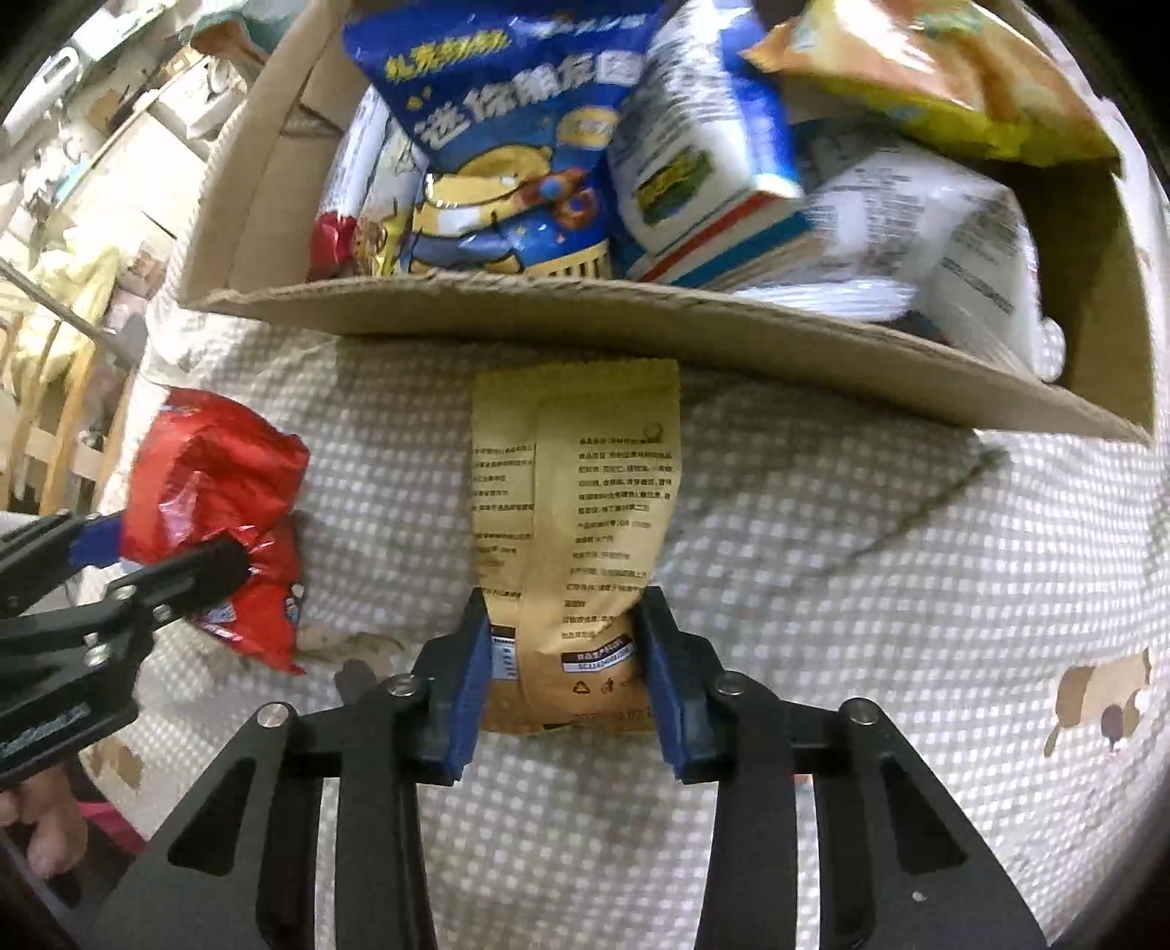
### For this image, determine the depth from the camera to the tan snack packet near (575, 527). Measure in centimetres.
It's 10.0 cm away.

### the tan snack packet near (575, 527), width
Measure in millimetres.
About 44 mm, judging by the image.

